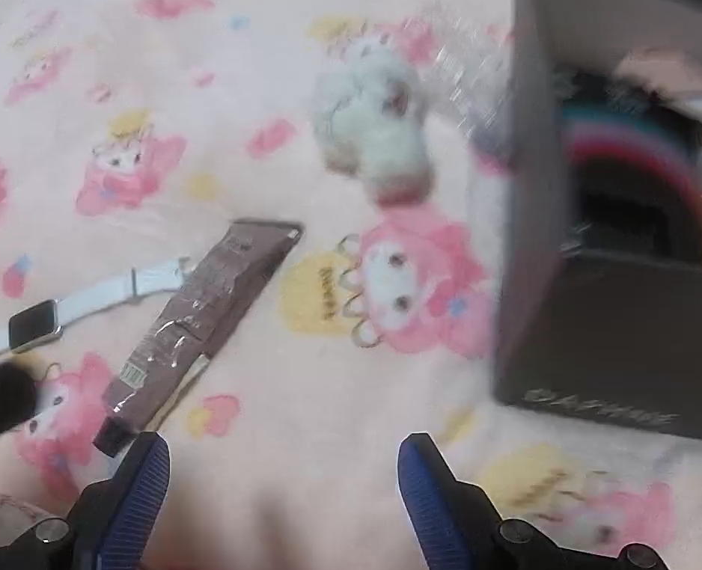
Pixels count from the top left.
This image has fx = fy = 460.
Input: What's the camera depth reading for pixel [14, 53]? No need to be exact. Say it as you would aloud.
Output: forty centimetres
Input: How far back from the lens is pixel [413, 92]? No need to be exact. Say it as you would aloud.
Output: twenty-five centimetres
Input: Pixel [75, 28] — depth? No need to be exact. Say it as you would aloud.
Output: thirty-seven centimetres
Input: Camera-to-pixel [388, 418] range? No need to be exact. Say it as you would aloud.
Output: eighteen centimetres
